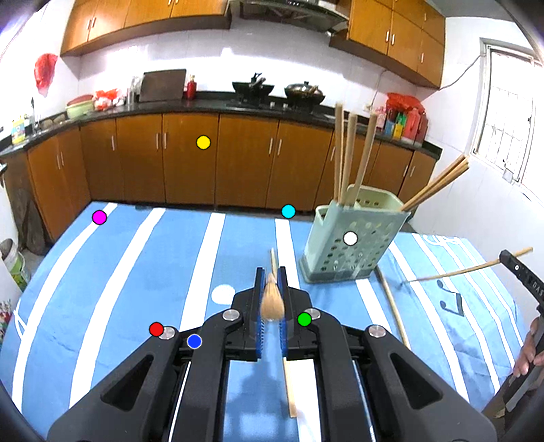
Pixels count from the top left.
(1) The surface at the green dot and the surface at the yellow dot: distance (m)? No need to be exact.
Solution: My estimate is 1.37 m.
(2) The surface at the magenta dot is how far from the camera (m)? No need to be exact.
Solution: Approximately 0.34 m.
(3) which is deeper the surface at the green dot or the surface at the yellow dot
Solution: The surface at the yellow dot lies farther out.
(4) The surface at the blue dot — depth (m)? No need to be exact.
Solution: It's roughly 0.06 m from the lens.
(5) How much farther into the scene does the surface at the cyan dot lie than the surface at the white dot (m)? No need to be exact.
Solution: My estimate is 1.42 m.
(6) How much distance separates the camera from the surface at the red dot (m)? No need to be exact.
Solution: It's 0.20 m away.
